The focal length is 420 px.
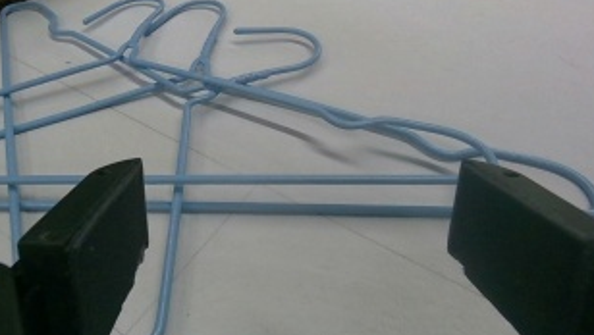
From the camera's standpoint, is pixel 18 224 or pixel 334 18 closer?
pixel 18 224

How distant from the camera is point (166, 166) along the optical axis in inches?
8.62

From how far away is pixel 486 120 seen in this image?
0.787 ft

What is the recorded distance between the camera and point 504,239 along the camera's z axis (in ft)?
0.281

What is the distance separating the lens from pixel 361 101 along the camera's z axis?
0.252 metres

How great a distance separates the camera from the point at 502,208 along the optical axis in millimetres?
86

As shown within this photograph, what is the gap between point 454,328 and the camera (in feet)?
0.537

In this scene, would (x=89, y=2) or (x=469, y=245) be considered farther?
(x=89, y=2)

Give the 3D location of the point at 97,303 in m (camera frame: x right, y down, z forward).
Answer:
(-0.035, 0.024, 0.071)

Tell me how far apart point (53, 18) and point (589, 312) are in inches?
14.49

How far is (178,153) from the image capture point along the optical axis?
224mm

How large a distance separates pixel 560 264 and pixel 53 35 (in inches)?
13.59

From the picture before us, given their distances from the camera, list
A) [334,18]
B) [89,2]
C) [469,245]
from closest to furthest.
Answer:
[469,245] → [334,18] → [89,2]

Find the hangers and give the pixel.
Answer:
(189, 93)

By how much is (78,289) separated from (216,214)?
5.27 inches

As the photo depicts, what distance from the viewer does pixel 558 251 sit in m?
0.075

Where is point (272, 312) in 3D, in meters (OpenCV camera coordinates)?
(-0.010, 0.058, 0.168)

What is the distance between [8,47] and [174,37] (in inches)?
4.98
